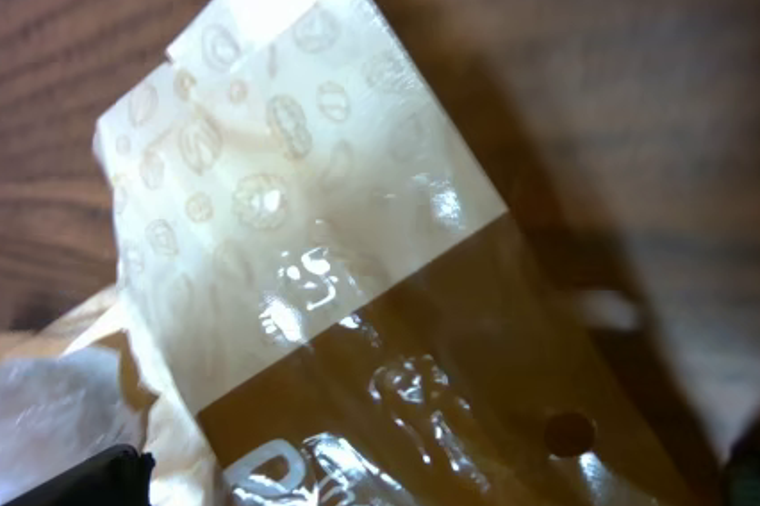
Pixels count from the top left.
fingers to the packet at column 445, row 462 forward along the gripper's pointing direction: 1.1cm
